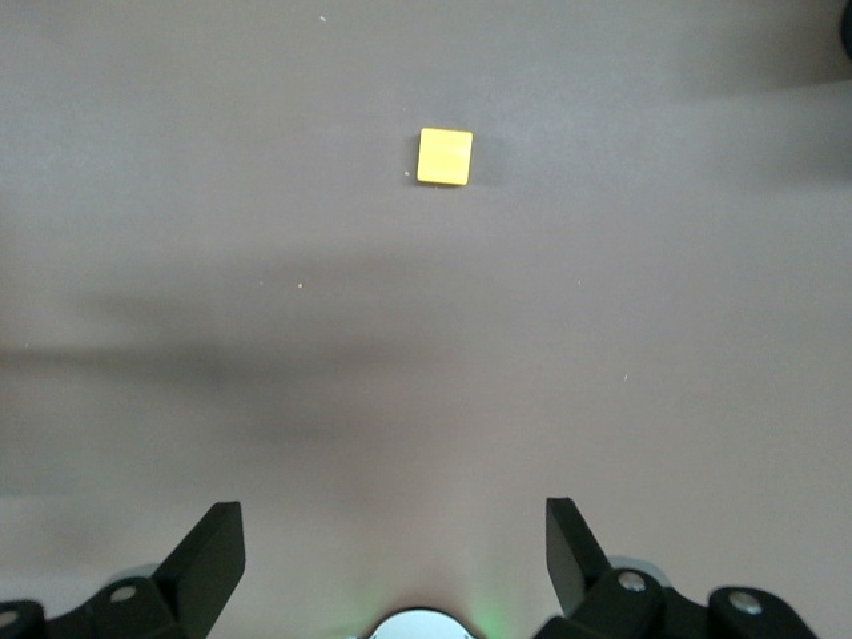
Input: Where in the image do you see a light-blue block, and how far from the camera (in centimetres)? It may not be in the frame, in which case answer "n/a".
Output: n/a
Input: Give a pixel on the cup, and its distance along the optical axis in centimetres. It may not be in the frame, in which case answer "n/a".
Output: n/a
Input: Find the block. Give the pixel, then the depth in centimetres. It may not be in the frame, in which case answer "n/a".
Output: (442, 156), 50 cm
